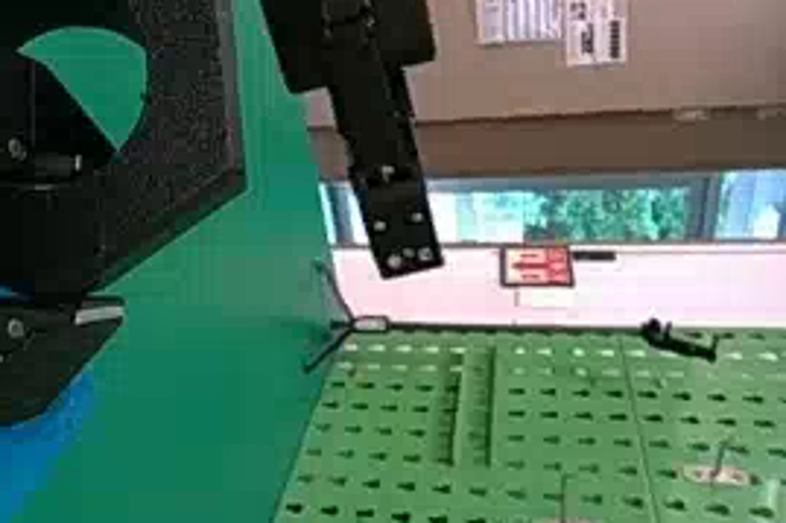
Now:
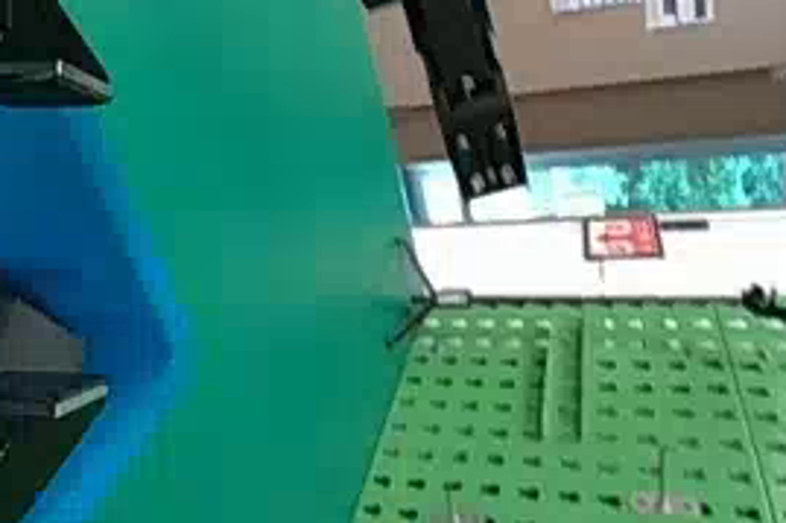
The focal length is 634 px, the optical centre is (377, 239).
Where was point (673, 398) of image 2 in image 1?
[576, 425]
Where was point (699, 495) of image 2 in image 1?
[597, 520]
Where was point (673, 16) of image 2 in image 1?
[590, 55]
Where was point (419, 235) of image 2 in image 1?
[340, 258]
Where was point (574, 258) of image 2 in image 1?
[490, 284]
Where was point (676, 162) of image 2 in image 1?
[591, 189]
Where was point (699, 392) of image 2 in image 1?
[601, 419]
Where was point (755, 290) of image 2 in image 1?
[652, 323]
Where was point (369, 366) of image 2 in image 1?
[285, 392]
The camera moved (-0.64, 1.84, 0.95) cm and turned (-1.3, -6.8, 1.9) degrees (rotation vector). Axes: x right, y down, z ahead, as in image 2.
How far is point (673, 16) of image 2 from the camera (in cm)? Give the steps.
In image 1: (590, 55)
Lens distortion: small
Corrected for the turn = (590, 55) rotated by (1.3, 6.8, -1.9) degrees = (673, 21)
Shift in y = 21 − 16 = 5 px, too small to triangulate
Depth by eye ≈ 211.7 cm
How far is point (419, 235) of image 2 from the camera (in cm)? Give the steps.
In image 1: (340, 258)
Lens distortion: small
Corrected for the turn = (340, 258) rotated by (1.3, 6.8, -1.9) degrees = (416, 244)
Shift in y = 244 − 235 = 9 px, too small to triangulate
Depth by eye ≈ 165.9 cm
